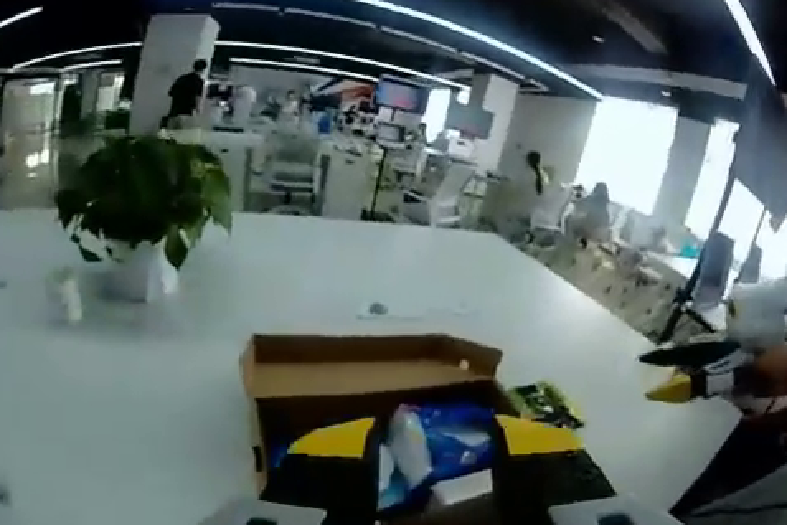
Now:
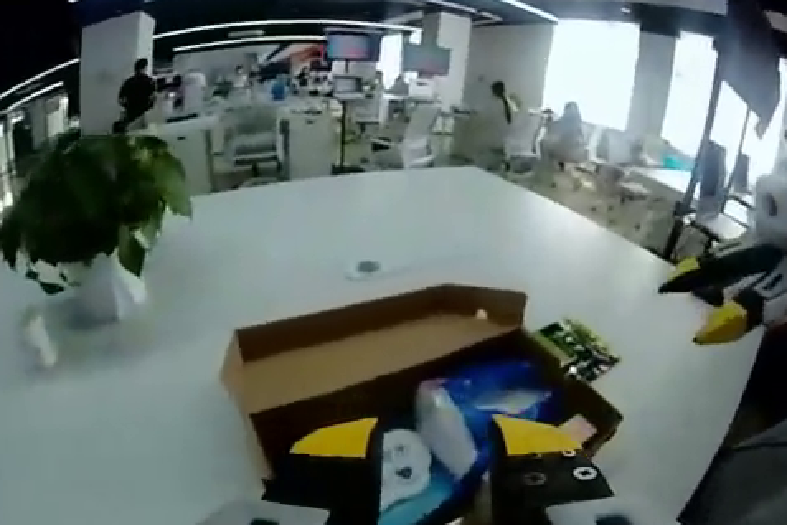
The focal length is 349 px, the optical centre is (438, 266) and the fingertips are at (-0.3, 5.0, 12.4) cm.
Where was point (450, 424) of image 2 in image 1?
[414, 443]
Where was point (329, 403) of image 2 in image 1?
[322, 405]
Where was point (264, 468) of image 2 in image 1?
[258, 438]
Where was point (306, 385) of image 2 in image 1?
[307, 388]
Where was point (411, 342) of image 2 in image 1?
[401, 374]
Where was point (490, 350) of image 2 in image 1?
[463, 393]
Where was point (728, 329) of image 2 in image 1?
[674, 392]
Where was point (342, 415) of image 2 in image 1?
[330, 418]
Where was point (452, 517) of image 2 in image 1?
[406, 515]
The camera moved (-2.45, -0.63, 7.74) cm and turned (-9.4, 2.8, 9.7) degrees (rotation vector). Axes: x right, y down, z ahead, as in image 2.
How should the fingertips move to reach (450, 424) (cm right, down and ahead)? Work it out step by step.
Same point in image 1: (414, 443)
Lens distortion: too large to triangulate
Depth by eye ≈ 27.6 cm
Right of the camera ≈ 1.0 cm
Down from the camera ≈ 13.5 cm
Offset = (right, down, depth) - fingertips = (1.0, 13.5, 27.6) - (-0.3, 5.0, 12.4) = (1.3, 8.5, 15.2) cm
If I closed now, would that point be between the fingertips? no
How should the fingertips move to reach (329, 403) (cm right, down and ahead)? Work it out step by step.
Same point in image 1: (322, 405)
Lens distortion: too large to triangulate
Depth by eye ≈ 27.3 cm
Right of the camera ≈ -9.4 cm
Down from the camera ≈ 11.8 cm
Offset = (right, down, depth) - fingertips = (-9.4, 11.8, 27.3) - (-0.3, 5.0, 12.4) = (-9.1, 6.8, 14.9) cm
If I closed now, would that point be between the fingertips? no
